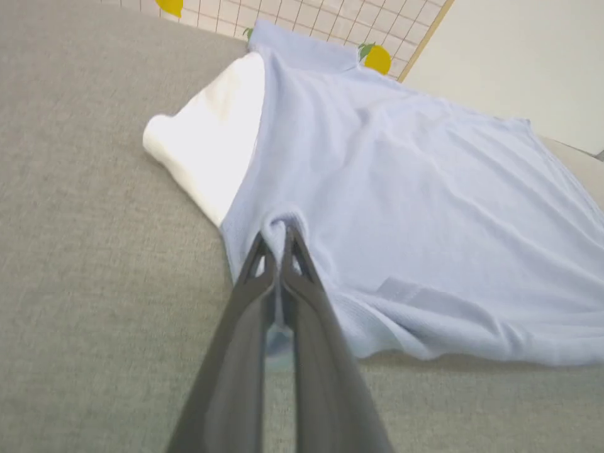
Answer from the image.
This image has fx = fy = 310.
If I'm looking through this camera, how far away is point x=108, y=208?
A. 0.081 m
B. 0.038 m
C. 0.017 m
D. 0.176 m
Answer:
D.
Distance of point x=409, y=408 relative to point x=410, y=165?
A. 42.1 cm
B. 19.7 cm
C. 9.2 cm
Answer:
B.
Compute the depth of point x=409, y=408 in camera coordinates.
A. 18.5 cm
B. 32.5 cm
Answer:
A.
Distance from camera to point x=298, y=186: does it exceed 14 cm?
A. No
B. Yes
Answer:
B.
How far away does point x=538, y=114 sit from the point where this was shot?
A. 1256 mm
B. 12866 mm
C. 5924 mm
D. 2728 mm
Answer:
A.
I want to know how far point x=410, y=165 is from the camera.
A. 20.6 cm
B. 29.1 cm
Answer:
B.
